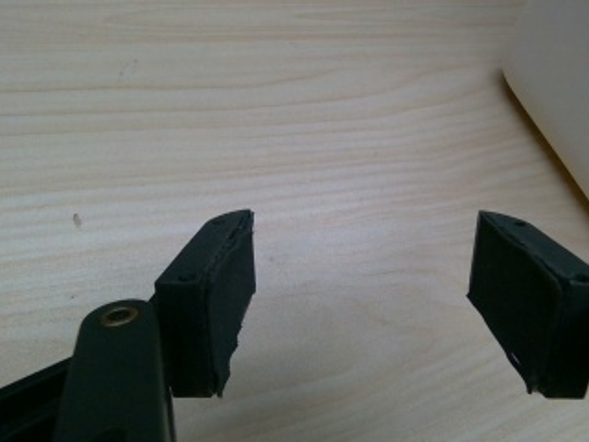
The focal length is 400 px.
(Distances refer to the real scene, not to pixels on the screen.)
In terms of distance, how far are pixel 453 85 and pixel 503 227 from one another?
0.516 ft

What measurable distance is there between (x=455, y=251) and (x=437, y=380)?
2.09 inches

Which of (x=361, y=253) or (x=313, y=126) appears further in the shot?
(x=313, y=126)

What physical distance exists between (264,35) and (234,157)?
86 millimetres

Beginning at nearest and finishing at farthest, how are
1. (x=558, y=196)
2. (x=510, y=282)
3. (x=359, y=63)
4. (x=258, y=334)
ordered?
(x=510, y=282) → (x=258, y=334) → (x=558, y=196) → (x=359, y=63)

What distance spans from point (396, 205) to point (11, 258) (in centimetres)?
14.1

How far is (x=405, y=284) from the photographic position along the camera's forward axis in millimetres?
149

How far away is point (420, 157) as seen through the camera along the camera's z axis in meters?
0.184

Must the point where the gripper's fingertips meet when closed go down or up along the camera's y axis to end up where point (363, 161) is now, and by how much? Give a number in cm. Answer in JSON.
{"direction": "up", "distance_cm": 3.5}

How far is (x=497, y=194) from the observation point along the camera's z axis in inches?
7.01

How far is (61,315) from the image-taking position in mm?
132

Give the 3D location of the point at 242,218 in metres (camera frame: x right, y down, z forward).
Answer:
(-0.012, -0.001, 0.097)

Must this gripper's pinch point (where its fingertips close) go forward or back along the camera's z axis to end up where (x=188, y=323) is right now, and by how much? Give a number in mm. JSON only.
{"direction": "back", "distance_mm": 41}

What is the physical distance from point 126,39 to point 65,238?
4.36 inches

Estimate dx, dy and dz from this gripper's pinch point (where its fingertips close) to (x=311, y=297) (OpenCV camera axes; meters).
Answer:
(-0.014, 0.020, 0.031)

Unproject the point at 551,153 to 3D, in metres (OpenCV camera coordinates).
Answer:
(0.134, -0.035, 0.196)

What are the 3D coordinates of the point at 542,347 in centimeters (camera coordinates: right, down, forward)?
(4.6, 2.4, 7.0)

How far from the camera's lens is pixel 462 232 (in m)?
0.164

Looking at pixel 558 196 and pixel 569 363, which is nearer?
pixel 569 363

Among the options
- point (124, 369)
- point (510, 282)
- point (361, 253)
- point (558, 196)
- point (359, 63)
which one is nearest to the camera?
point (124, 369)

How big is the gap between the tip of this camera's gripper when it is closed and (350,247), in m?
0.043

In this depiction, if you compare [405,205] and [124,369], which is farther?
[405,205]

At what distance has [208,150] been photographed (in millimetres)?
172

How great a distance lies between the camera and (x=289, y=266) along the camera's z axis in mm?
149

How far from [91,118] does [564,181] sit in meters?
0.221

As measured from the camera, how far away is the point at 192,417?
0.120 metres

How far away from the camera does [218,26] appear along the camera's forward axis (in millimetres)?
217
